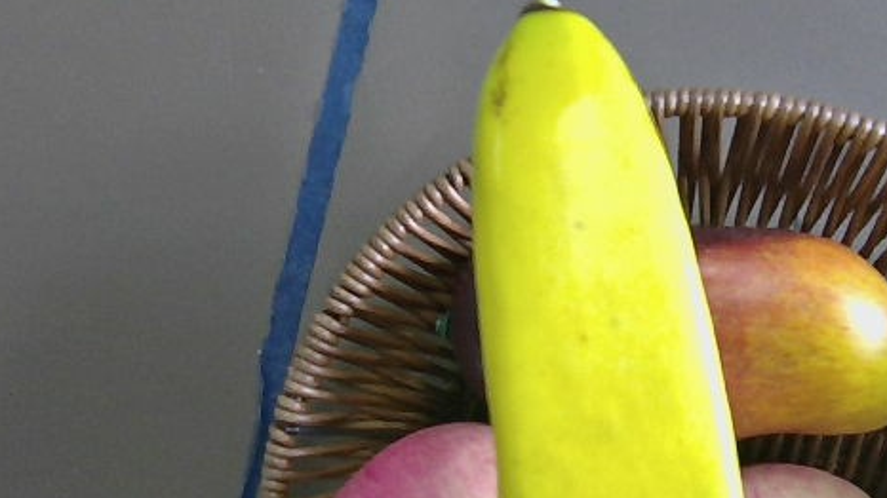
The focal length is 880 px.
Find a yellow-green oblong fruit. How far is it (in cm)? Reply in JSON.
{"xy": [610, 419], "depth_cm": 11.6}
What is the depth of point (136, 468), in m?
0.284
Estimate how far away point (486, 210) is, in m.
0.131
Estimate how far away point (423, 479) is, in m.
0.202
